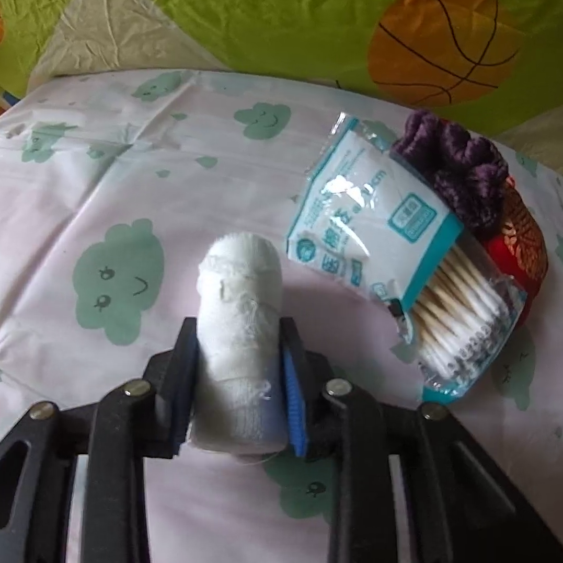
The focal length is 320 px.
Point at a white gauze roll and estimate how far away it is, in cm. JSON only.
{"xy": [240, 405], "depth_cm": 8.6}
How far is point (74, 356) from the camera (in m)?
0.118
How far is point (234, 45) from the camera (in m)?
0.258
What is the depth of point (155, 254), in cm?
15.5
